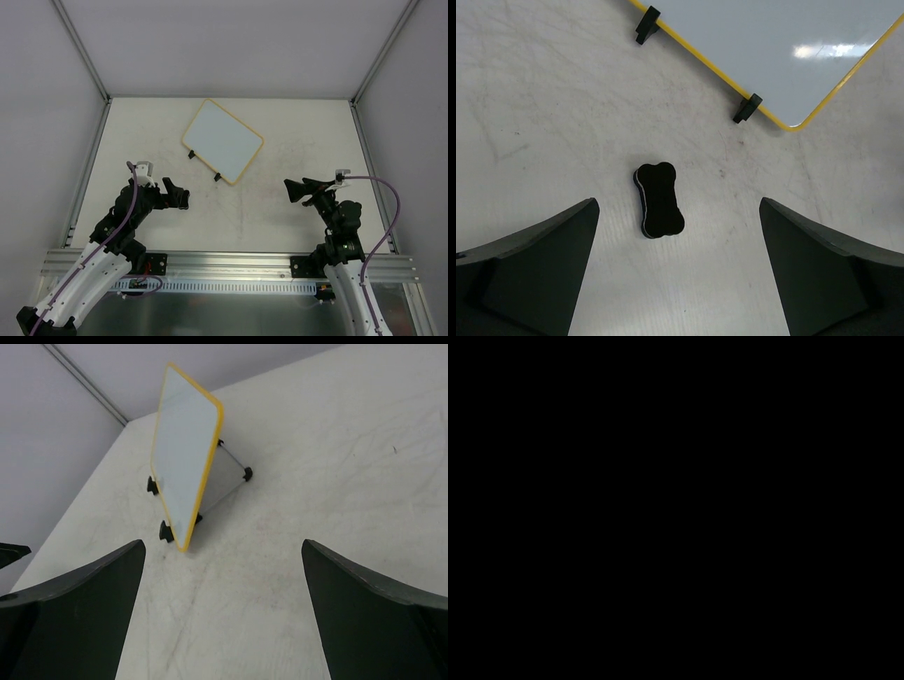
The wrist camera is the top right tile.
Question: Quick sanity check: is the black bone-shaped eraser at (x=659, y=200) closer than 0.17 m to the end effector tips? True or false?
Answer: True.

